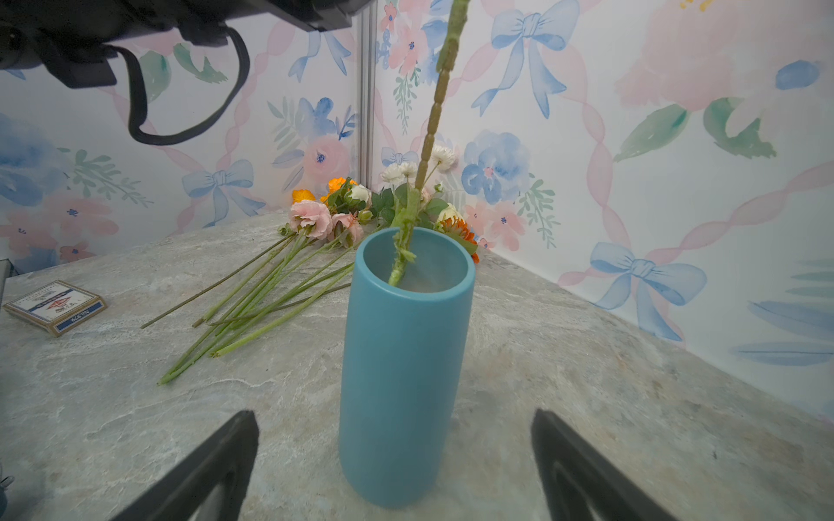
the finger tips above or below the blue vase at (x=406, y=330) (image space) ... below
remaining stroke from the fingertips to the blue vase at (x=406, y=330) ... 2.4 inches
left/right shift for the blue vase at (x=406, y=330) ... right: 0.3 inches
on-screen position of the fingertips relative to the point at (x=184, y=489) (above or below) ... above
